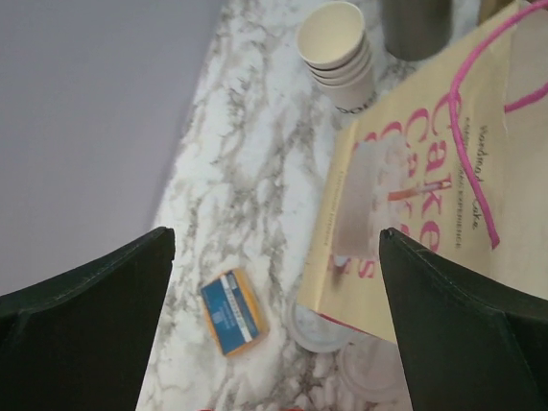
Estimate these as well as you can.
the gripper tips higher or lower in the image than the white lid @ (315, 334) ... higher
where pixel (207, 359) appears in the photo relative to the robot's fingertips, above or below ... below
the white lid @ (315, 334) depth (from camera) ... 49.2 cm
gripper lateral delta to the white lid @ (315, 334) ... right 3.8 cm
